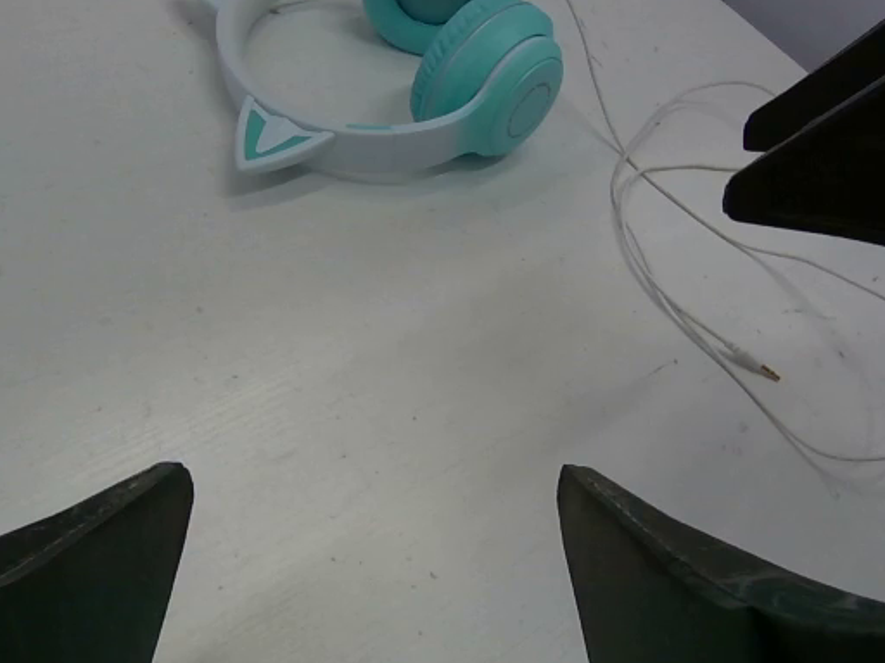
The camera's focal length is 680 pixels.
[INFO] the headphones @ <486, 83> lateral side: right
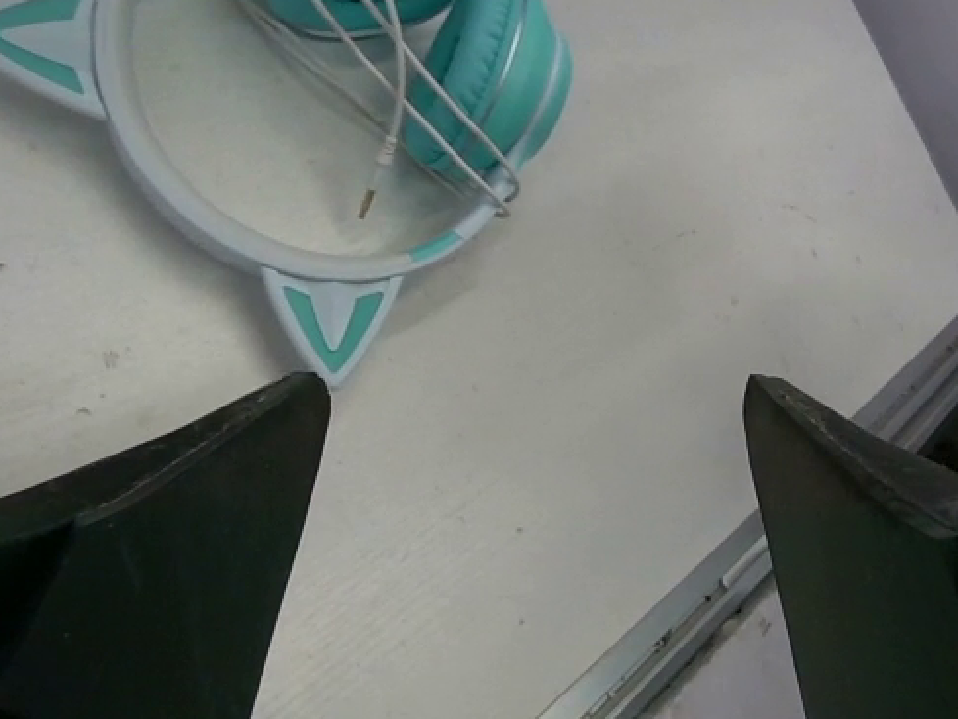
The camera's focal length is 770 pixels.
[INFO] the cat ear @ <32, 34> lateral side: left
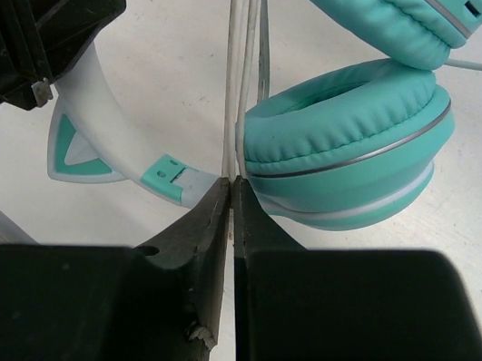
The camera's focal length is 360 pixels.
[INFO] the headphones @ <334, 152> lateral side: right
